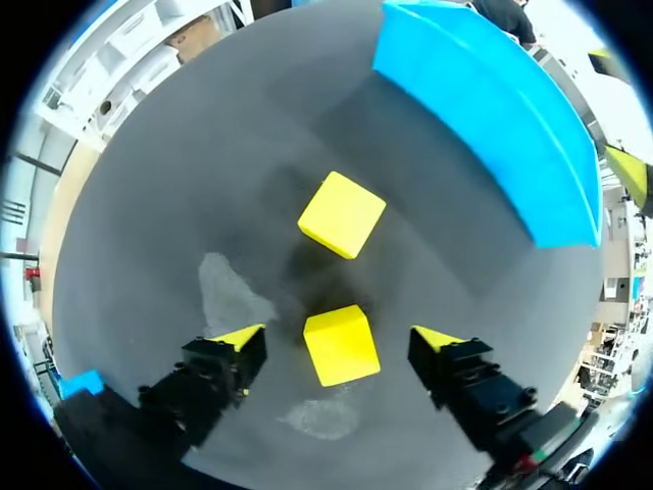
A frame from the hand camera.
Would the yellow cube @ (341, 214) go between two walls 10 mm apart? No.
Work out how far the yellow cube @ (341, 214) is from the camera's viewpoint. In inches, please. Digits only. 3.7
